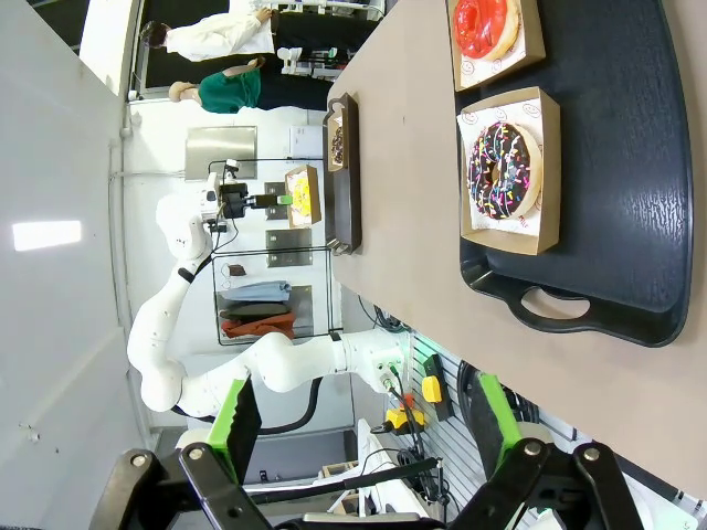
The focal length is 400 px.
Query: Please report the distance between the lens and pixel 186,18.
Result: 3484 mm
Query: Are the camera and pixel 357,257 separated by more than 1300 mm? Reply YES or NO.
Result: NO
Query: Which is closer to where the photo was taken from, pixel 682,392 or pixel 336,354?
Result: Pixel 682,392
